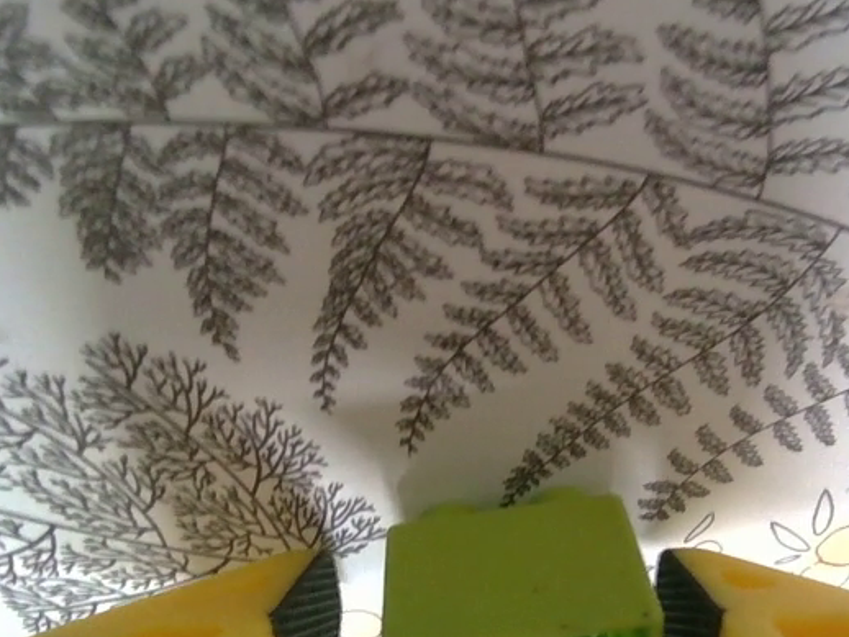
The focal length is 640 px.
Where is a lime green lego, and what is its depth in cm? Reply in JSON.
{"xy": [512, 580], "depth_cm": 7.3}
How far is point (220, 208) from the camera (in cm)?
6.5
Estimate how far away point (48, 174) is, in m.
0.062
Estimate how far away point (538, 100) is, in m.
0.062
